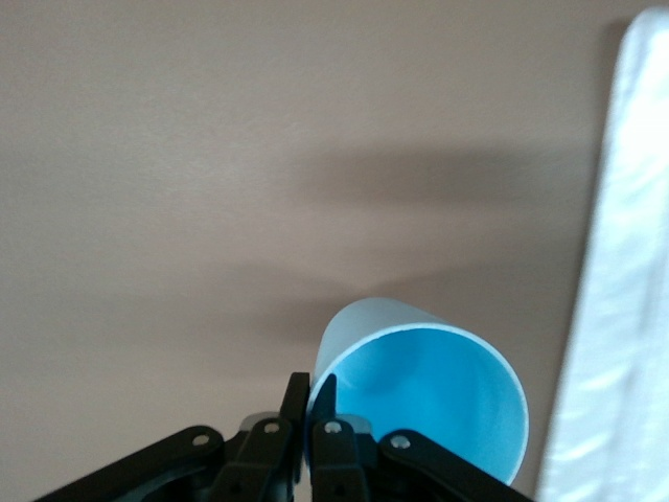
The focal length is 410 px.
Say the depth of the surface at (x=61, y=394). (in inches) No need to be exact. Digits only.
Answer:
10
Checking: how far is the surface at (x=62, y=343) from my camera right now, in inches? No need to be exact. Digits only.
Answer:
10
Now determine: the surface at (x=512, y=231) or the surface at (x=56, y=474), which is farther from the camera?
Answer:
surface at (x=56, y=474)
